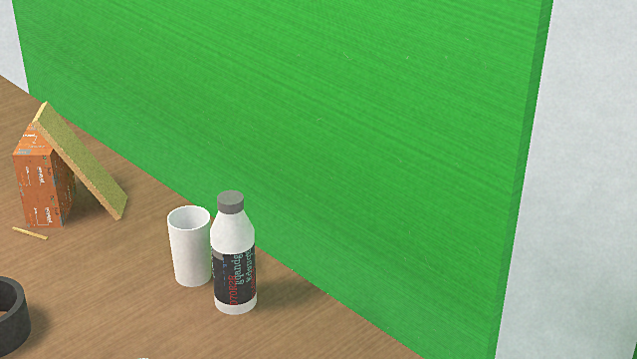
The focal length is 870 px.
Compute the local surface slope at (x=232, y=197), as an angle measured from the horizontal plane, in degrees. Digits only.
0
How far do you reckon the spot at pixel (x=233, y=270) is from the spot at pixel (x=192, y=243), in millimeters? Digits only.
72
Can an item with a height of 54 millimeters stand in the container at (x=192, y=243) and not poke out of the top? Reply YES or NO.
YES.
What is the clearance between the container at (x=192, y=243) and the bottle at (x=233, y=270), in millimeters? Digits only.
23
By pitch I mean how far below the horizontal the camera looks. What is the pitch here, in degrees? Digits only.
33
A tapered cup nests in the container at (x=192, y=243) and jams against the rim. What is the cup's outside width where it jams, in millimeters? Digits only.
49
